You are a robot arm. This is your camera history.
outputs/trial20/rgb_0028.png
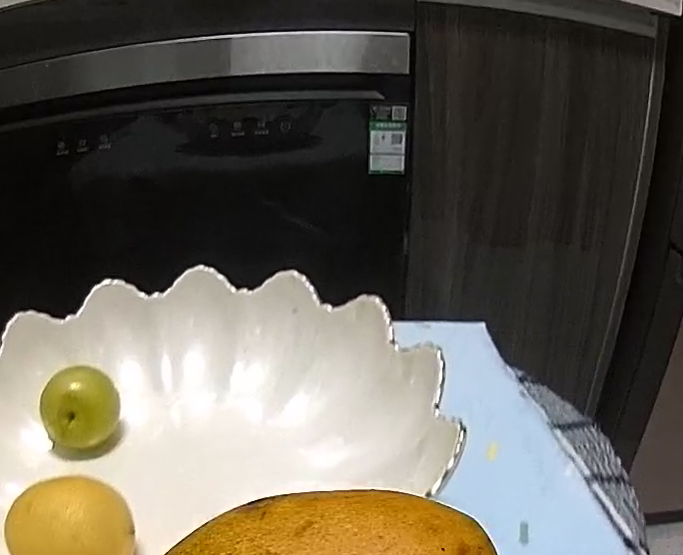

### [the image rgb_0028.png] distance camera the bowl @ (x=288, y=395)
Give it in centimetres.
37

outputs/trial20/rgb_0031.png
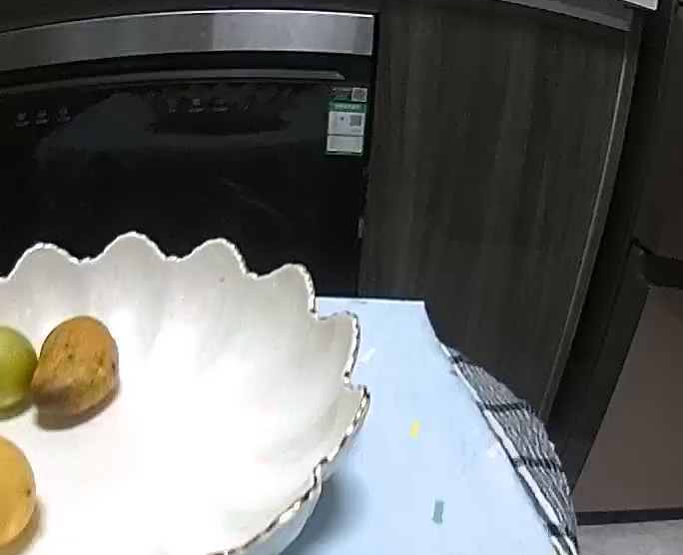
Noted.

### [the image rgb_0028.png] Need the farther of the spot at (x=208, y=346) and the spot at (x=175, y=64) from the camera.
spot at (x=175, y=64)

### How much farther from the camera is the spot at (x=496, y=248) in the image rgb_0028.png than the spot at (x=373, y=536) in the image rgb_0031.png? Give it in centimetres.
54

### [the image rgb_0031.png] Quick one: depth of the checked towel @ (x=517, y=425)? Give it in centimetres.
36

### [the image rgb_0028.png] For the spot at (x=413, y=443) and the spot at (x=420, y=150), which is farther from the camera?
spot at (x=420, y=150)

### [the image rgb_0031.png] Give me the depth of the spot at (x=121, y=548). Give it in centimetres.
24

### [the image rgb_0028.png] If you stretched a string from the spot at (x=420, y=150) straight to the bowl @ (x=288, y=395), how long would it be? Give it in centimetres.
46

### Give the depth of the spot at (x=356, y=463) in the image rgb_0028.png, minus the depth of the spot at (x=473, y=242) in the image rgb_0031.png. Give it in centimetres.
-50

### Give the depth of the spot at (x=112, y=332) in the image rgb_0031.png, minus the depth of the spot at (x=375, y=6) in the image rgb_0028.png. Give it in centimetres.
-29

